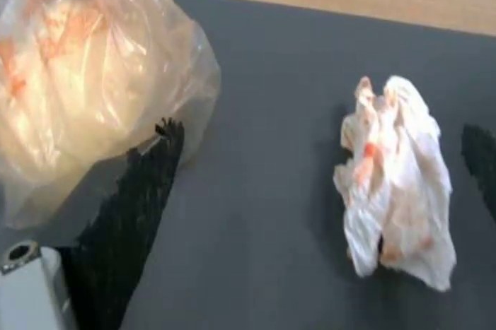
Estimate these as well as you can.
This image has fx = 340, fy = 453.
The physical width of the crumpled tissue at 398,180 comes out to 4 cm.
